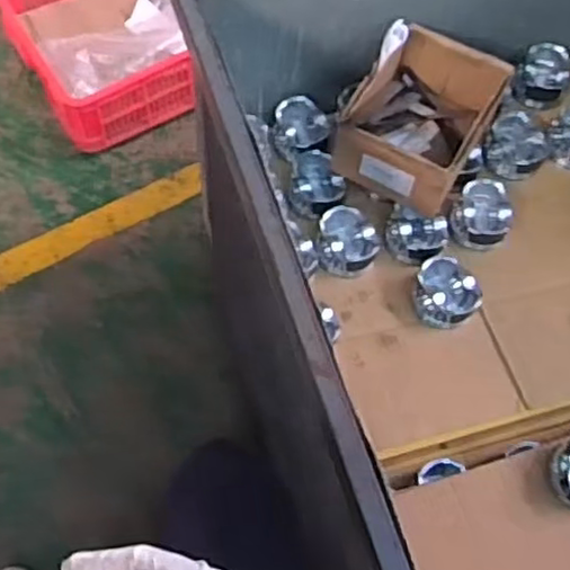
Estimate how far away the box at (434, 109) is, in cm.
97.5
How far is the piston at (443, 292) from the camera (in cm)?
95.5
